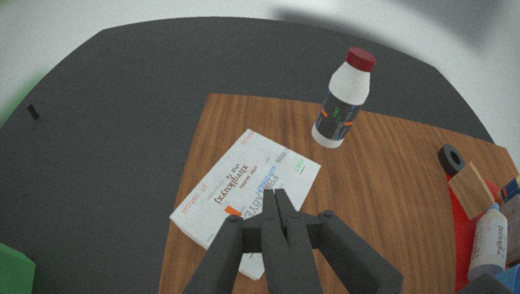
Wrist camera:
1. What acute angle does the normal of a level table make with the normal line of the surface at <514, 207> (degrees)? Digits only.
90
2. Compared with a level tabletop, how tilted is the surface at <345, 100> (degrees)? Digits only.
89
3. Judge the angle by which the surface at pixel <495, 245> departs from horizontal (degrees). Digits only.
41
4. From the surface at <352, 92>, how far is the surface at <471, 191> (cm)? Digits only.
26.6
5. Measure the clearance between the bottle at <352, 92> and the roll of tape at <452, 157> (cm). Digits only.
20.7
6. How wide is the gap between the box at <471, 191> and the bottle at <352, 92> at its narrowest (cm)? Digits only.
21.3
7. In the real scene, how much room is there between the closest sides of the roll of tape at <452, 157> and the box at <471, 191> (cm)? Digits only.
0.7
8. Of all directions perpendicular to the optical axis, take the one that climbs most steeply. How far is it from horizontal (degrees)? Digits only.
39
